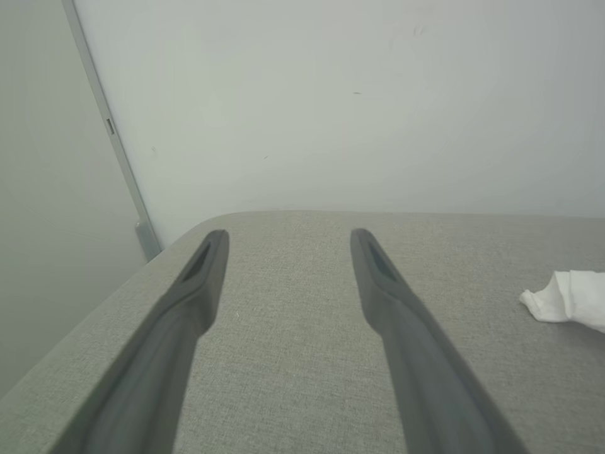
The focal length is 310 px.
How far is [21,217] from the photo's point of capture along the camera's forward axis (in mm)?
589

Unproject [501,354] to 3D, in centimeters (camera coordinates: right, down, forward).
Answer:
(15.2, 9.7, 23.2)

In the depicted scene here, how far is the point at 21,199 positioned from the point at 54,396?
508 mm

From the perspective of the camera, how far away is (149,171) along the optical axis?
2.705 feet

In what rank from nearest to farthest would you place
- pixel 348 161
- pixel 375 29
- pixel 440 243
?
pixel 440 243 < pixel 375 29 < pixel 348 161

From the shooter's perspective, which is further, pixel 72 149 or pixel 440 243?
pixel 72 149

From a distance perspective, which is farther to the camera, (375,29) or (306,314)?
(375,29)

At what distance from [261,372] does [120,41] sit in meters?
0.779

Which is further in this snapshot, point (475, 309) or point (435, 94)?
point (435, 94)

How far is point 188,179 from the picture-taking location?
2.623 feet

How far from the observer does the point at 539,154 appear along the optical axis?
21.45 inches

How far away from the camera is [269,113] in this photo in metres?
0.653

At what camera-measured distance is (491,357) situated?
0.758 feet

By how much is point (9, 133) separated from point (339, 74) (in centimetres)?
63.8

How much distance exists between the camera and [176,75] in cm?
66.8

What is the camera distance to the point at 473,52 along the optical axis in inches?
19.69

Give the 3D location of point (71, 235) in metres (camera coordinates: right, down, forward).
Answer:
(-0.530, 0.020, 0.692)

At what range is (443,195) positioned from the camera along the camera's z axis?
63.0 centimetres

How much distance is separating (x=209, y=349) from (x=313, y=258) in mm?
157

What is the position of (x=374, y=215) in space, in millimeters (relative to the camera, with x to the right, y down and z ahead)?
(112, -18, 476)

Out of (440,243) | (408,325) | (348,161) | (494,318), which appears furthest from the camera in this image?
(348,161)

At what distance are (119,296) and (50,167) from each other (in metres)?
0.447

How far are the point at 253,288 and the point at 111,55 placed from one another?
699mm
